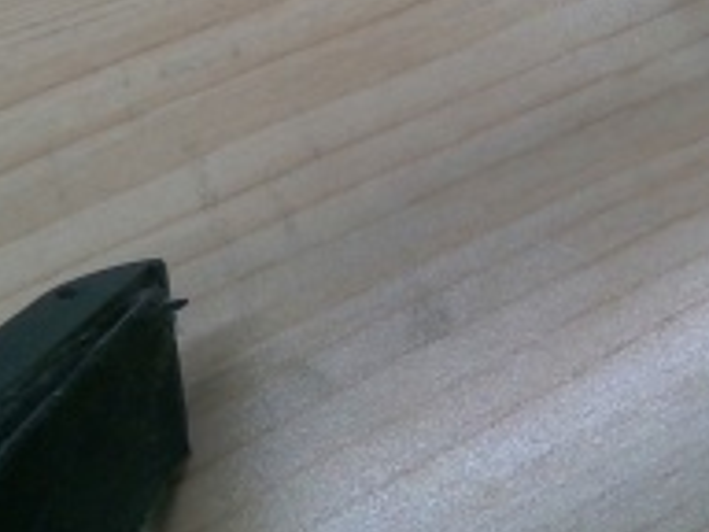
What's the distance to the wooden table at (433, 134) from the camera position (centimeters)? 11.4 centimeters
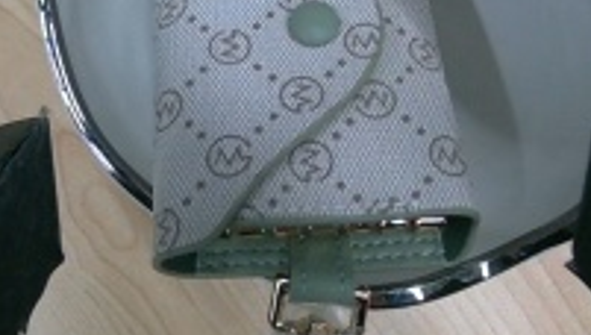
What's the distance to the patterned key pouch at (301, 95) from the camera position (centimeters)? 12.2 centimeters
